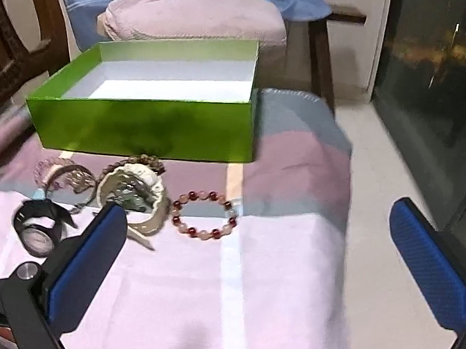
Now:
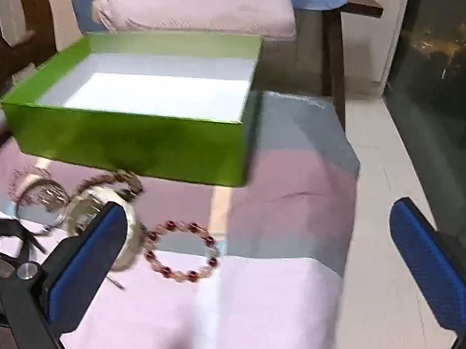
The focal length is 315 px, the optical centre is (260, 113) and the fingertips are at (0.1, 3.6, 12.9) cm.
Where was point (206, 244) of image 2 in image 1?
[225, 208]
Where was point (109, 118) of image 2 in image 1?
[131, 107]
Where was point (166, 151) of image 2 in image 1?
[181, 137]
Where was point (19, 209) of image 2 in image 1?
[47, 193]
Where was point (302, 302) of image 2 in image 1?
[312, 249]
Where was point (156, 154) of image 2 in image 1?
[172, 140]
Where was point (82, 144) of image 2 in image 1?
[103, 135]
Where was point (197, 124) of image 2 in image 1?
[210, 108]
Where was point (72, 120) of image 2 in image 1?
[92, 114]
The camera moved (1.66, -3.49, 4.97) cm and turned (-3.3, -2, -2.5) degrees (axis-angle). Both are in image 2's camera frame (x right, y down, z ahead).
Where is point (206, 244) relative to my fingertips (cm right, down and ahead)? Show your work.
Match in image 1: (225, 208)
Lens distortion: too large to triangulate
Depth by eye: about 23.0 cm
Right of the camera: about -4.2 cm
Down from the camera: about 10.3 cm
Offset = (right, down, depth) - fingertips = (-4.2, 10.3, 23.0) - (0.1, 3.6, 12.9) = (-4.3, 6.7, 10.1) cm
Between the fingers? no
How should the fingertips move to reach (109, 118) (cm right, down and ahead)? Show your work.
Match in image 1: (131, 107)
Lens distortion: too large to triangulate
Depth by eye: about 25.1 cm
Right of the camera: about -13.0 cm
Down from the camera: about 0.5 cm
Offset = (right, down, depth) - fingertips = (-13.0, 0.5, 25.1) - (0.1, 3.6, 12.9) = (-13.1, -3.1, 12.2) cm
Between the fingers? no
